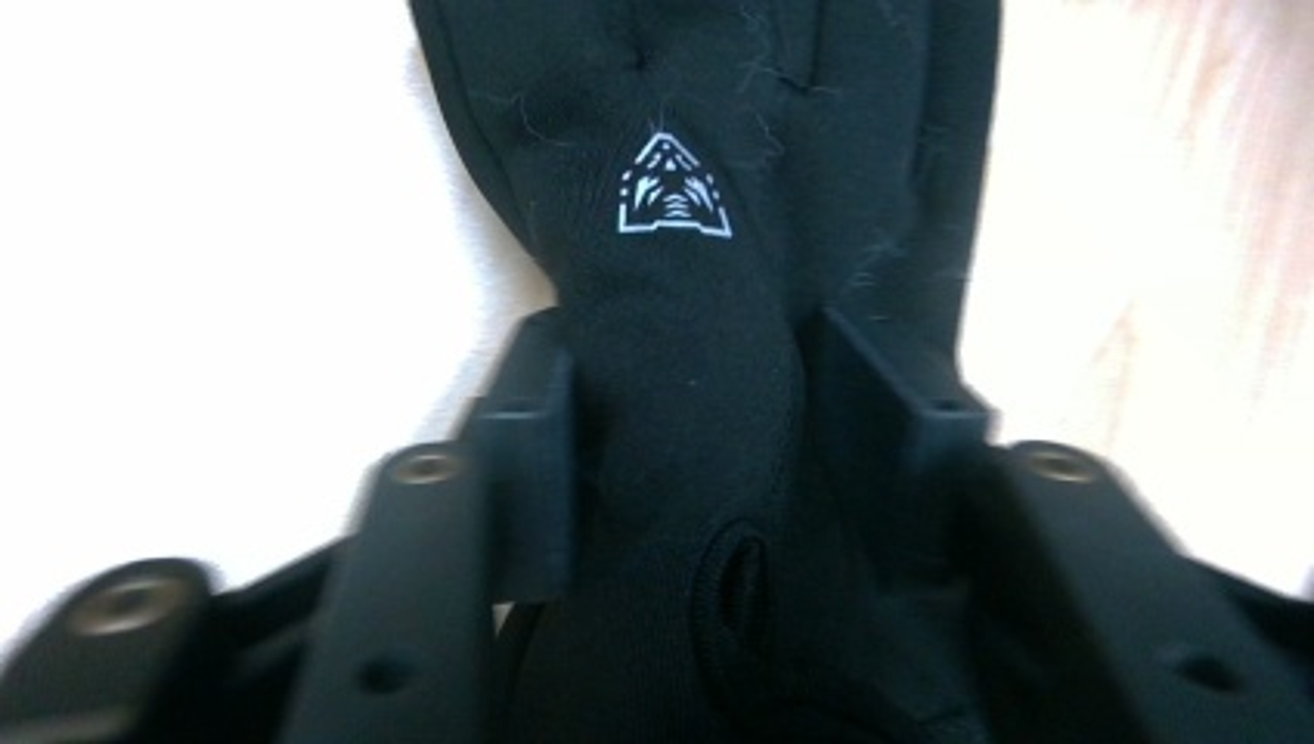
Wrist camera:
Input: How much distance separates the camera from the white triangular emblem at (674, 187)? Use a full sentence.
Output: Looking through the camera, the white triangular emblem at (674, 187) is about 9cm away.
